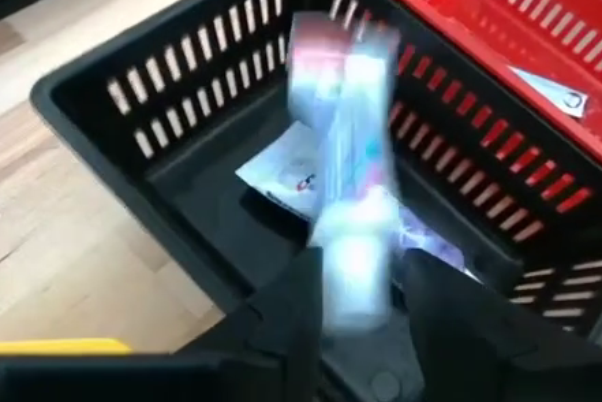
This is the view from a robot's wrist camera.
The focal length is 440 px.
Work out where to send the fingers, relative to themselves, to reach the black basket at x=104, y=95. left 7.6 centimetres; up 3.8 centimetres; forward 3.6 centimetres
